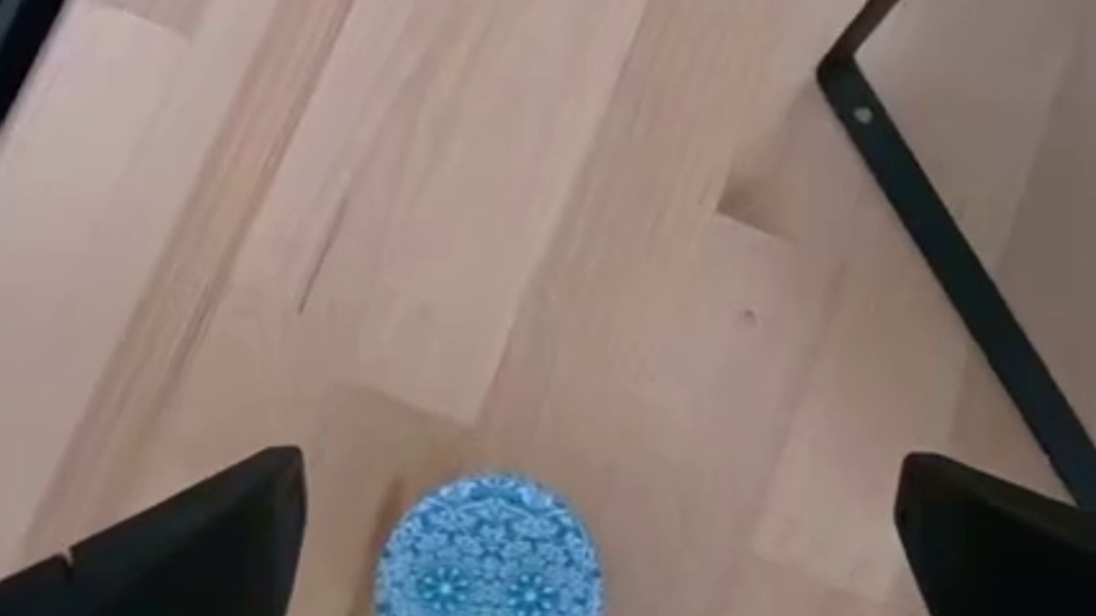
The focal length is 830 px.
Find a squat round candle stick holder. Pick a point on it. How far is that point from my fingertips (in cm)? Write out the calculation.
Where the fingertips would meet: at (613, 493), depth ≈ 10.9 cm
Squat round candle stick holder: at (488, 568), depth ≈ 22.5 cm
Forward = object depth − fingertip depth = 22.5 − 10.9 = 11.6 cm
Right of the fingertips ≈ -2.2 cm
Down from the fingertips ≈ 4.0 cm
Total distance = √(forward² + right² + down²) = √(11.6² + (-2.2)² + 4.0²) = 12.5 cm
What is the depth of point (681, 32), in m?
0.284
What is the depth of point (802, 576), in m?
0.263
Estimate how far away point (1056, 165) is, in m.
0.279
